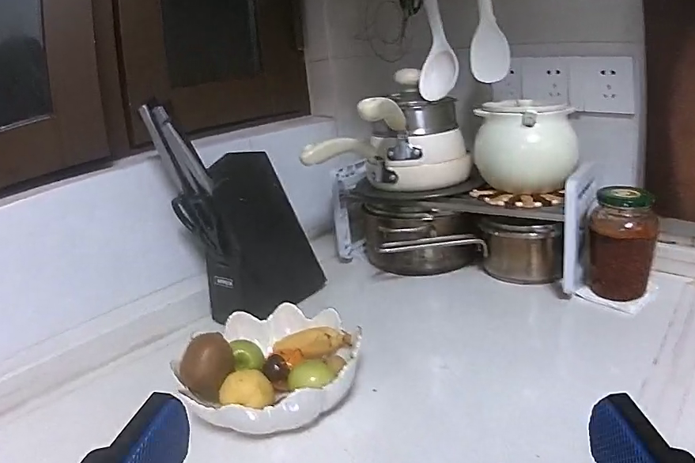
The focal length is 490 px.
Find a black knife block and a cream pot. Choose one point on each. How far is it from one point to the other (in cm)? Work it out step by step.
Black knife block: at (269, 265), depth ≈ 65.4 cm
Cream pot: at (528, 144), depth ≈ 63.7 cm
Difference across the image ≈ 39.3 cm
Depth difference = 65.4 - 63.7 = 1.7 cm
Straight-line distance = √(difference across the image² + depth difference²) = √(39.3² + 1.7²) = 39.3 cm
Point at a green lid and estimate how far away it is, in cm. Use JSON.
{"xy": [629, 197], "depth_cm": 57.9}
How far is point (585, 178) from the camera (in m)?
0.63
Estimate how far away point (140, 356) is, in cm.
59.5
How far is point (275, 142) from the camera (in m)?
0.76
